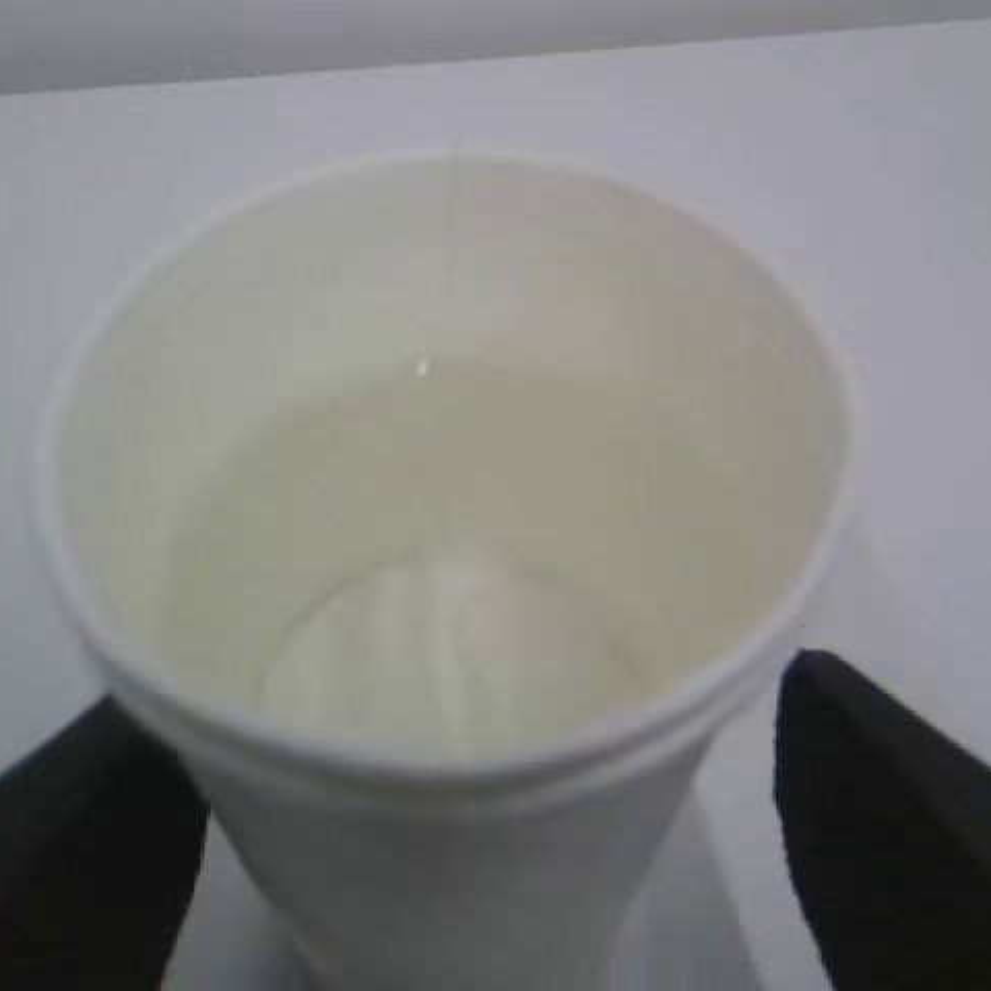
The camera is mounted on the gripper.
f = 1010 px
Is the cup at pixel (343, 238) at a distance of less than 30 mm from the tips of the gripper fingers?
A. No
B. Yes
A.
